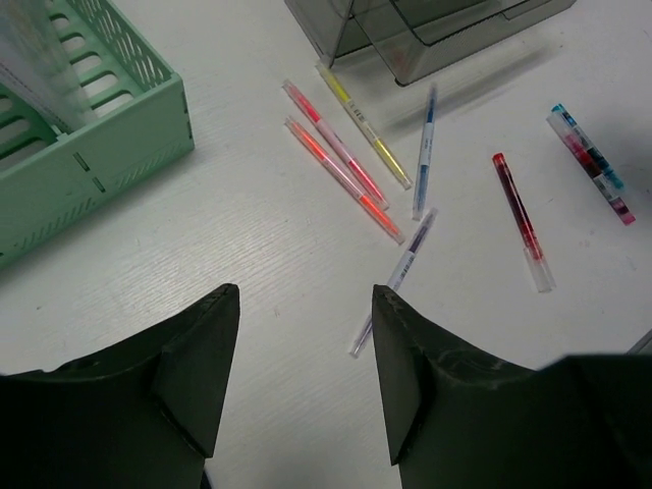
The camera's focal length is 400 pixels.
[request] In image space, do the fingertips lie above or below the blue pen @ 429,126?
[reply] below
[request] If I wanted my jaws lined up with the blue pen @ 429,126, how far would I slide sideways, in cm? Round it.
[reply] right 11 centimeters
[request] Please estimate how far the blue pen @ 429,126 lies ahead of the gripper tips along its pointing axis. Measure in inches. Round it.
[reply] 10 inches
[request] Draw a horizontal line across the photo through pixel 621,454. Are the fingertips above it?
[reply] yes
